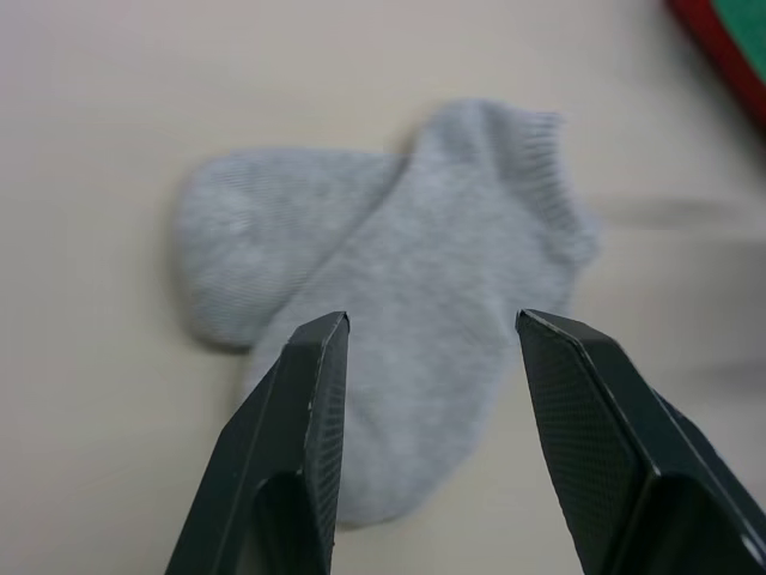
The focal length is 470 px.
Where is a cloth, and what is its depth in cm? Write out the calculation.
Pixel: (467, 232)
Endpoints: (366, 156), (444, 477)
Size in the image = √((444 - 366)² + (477 - 156)²) = 330 px
True size ≈ 11.9 cm
Depth = focal length × true size / size in the image = 470 × 11.9 / 330 = 16.9 cm
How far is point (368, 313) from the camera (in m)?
0.161
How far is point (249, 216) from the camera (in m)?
0.160
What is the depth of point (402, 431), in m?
0.152
